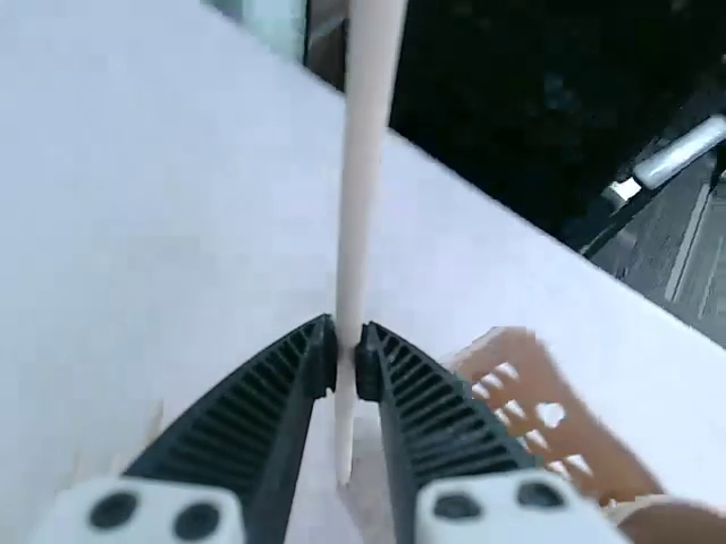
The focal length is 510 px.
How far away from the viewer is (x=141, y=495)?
0.245ft

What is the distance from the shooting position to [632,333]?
16.62 inches

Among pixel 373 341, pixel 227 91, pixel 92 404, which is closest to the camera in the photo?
pixel 373 341

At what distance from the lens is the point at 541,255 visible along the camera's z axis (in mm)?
453

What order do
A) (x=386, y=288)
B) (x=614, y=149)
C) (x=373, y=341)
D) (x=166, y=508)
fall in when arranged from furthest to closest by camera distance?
(x=614, y=149) → (x=386, y=288) → (x=373, y=341) → (x=166, y=508)

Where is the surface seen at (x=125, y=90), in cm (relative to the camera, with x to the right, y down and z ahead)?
(-21.8, -16.5, 48.8)

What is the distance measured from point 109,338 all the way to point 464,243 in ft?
0.945

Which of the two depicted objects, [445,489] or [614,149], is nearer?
[445,489]

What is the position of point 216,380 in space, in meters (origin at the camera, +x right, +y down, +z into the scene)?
(-0.096, 0.079, 0.352)

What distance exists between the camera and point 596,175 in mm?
636

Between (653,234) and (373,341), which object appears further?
(653,234)

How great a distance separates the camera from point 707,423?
1.273ft

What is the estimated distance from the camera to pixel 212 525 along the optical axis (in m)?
0.071

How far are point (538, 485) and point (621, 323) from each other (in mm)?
396

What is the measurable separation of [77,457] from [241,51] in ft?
1.354

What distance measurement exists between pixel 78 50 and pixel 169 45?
0.085 metres

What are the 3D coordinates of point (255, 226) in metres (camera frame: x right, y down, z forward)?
(-0.084, -0.032, 0.426)

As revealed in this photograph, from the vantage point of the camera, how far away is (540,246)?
1.503ft

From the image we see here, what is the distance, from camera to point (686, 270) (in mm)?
1455

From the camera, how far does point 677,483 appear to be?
1.180ft

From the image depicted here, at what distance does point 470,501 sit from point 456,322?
13.14 inches

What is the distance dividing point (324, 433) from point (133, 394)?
0.420ft

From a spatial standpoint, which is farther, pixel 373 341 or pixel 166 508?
pixel 373 341
